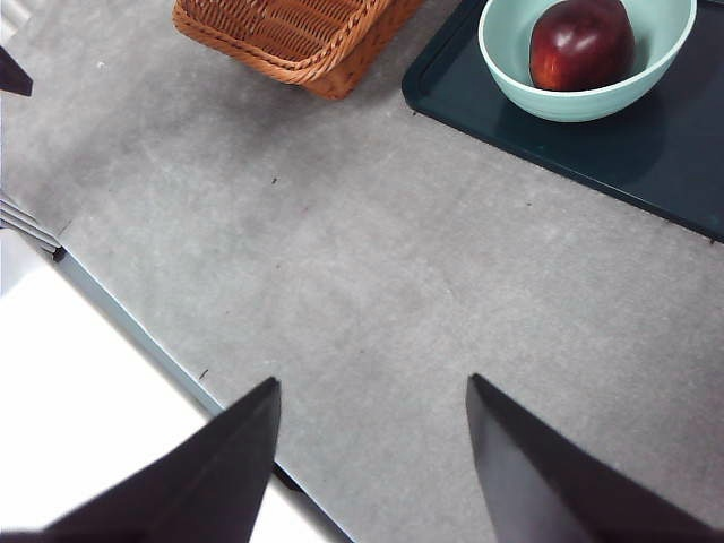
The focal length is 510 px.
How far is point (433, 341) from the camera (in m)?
0.314
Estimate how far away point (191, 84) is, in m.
0.487
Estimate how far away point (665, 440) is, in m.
0.257
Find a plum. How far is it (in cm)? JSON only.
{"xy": [583, 44], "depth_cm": 29.6}
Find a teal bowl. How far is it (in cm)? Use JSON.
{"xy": [587, 104], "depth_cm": 28.9}
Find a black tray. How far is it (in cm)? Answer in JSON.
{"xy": [634, 147], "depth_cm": 32.0}
